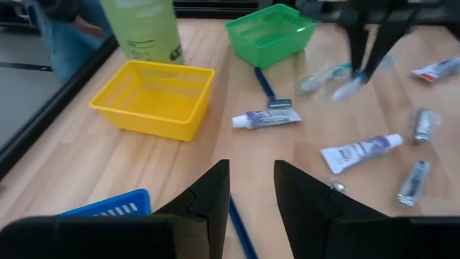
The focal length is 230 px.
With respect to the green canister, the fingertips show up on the right side of the frame.
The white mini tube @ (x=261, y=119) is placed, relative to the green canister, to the right in this shot.
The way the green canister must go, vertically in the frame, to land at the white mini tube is down.
